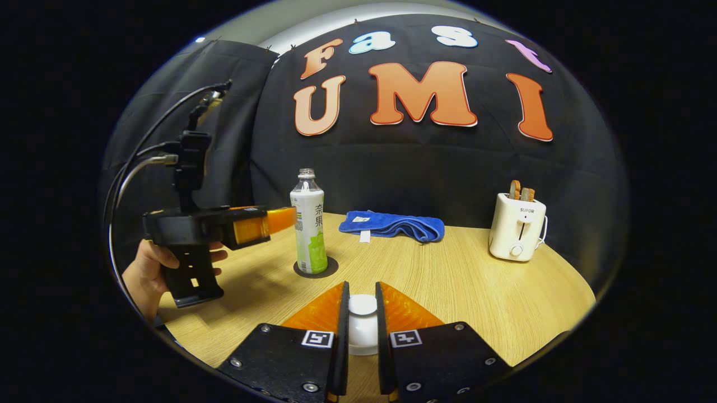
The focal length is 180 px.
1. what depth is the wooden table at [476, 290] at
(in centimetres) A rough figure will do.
Roughly 22 cm.
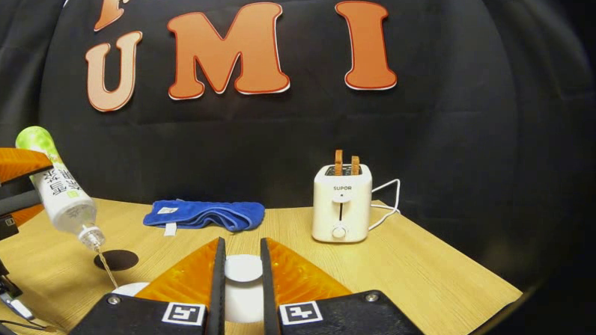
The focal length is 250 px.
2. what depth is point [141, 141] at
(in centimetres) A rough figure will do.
Roughly 64 cm.
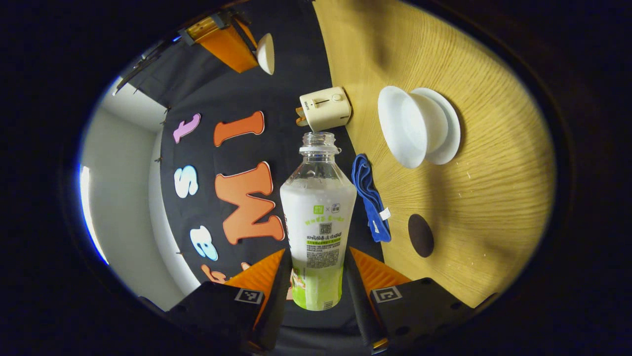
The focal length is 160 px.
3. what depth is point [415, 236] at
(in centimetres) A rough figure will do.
Roughly 24 cm.
